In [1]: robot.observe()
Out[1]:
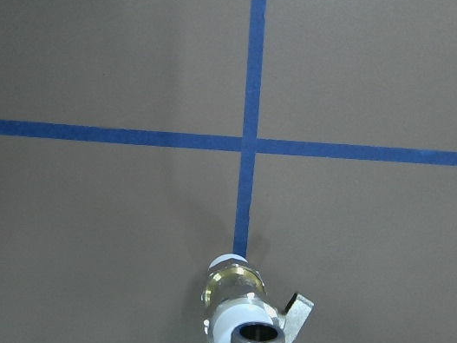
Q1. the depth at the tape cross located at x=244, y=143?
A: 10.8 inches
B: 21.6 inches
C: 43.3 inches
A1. A

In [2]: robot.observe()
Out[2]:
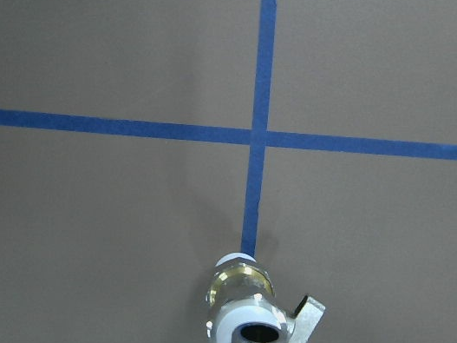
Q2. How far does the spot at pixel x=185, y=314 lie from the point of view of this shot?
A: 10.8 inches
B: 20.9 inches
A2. A

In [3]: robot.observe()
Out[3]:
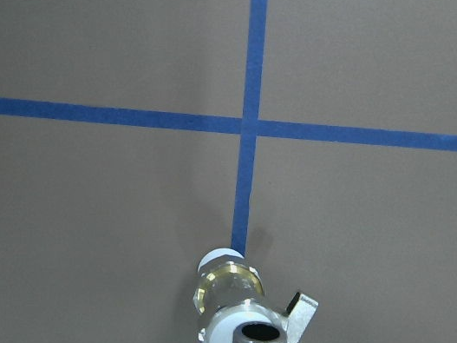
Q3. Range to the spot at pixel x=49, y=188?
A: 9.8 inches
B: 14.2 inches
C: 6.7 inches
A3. A

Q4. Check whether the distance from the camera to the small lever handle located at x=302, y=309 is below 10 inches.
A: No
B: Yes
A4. B

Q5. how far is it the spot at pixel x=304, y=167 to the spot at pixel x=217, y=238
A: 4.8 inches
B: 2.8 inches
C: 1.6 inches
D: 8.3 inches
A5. B

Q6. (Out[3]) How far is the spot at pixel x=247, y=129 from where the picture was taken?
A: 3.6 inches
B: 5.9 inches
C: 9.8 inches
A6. C

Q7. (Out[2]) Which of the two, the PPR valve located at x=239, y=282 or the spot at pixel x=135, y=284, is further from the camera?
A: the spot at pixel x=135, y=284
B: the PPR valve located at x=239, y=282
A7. A

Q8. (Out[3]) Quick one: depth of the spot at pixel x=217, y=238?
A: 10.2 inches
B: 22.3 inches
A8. A

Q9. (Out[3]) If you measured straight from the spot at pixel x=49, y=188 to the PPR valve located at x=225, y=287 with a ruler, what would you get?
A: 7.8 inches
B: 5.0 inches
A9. B

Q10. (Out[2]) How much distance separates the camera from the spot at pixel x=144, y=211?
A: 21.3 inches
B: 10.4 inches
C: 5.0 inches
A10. B

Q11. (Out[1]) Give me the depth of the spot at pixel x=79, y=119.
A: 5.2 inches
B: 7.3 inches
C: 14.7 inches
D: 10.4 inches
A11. D

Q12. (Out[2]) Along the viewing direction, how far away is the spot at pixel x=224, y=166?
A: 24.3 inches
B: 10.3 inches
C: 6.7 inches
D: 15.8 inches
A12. B

